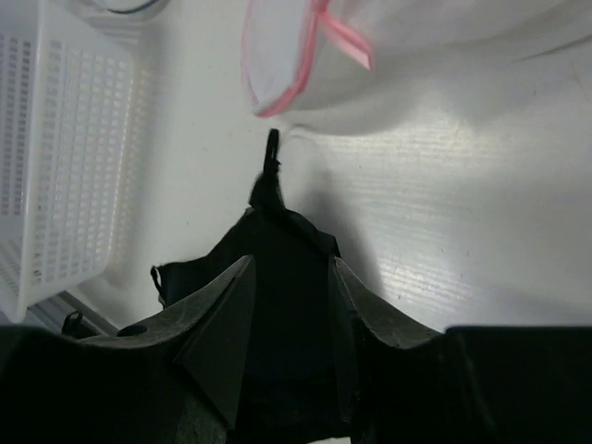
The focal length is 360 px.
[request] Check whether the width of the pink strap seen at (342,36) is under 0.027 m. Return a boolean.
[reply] true
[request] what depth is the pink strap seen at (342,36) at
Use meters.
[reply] From where the picture was taken, the pink strap seen at (342,36) is about 0.250 m away.
